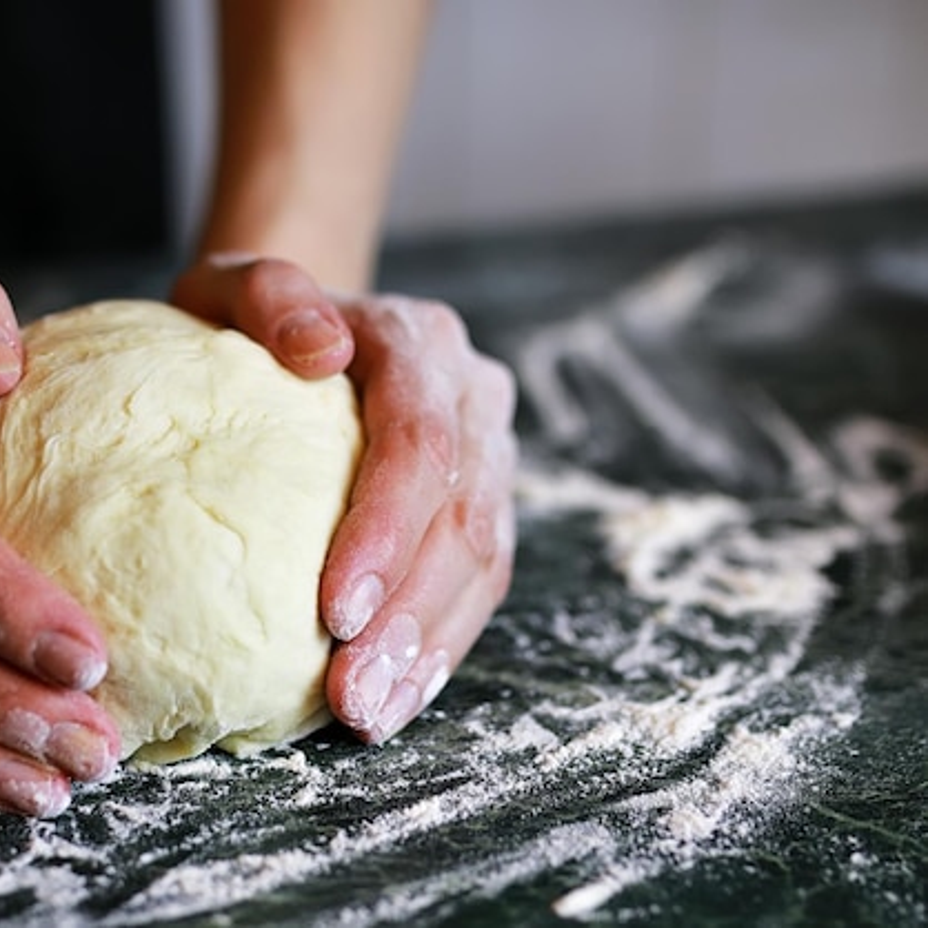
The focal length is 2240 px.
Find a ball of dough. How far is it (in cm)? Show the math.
Pixel: (167, 511)
Endpoints: (52, 316), (300, 733)
Apparent span = √((300 - 52)² + (733 - 316)²) = 485 px
True span ≈ 11.5 cm
Distance from the camera = focal length · true span / apparent span = 2240 · 11.5 / 485 = 53.1 cm
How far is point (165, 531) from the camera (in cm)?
52.0
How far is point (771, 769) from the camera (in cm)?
52.5
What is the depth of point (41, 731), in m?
0.50
